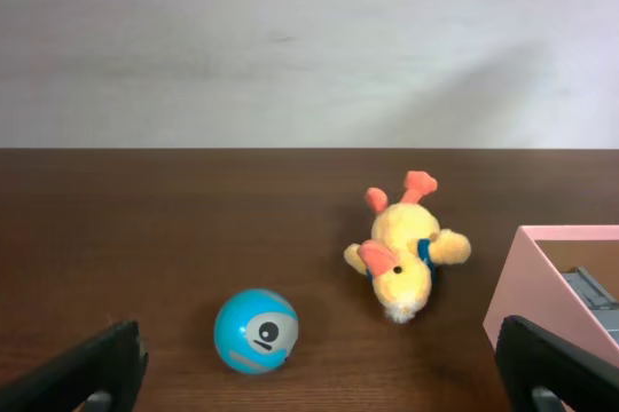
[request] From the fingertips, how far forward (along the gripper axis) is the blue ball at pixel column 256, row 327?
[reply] 4.3 in
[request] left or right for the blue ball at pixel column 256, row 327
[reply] Left
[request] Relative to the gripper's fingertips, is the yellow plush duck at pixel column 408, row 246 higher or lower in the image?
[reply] Higher
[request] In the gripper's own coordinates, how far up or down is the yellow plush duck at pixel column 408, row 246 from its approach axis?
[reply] Down 4.1 in
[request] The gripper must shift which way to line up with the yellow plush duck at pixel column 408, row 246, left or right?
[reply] Right
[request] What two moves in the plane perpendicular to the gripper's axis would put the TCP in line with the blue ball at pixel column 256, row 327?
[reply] Left 1.7 in, down 4.1 in
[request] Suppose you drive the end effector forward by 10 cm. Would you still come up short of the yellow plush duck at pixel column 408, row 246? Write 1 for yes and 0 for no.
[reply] 1
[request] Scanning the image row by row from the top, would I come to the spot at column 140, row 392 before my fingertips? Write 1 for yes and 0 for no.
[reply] 0
